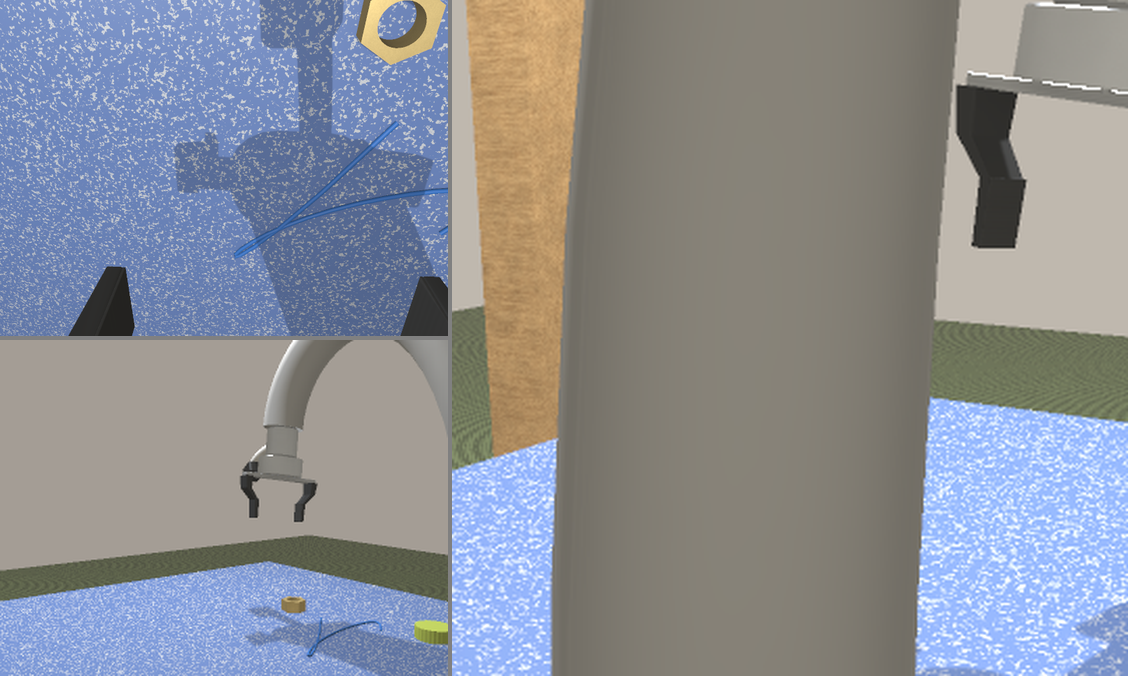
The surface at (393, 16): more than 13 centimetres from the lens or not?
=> Yes
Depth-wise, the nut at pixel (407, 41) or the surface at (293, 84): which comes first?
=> nut at pixel (407, 41)
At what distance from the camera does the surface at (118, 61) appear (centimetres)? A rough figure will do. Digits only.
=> 26
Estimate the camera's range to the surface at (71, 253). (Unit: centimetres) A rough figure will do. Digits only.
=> 38
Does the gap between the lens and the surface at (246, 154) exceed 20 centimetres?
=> Yes
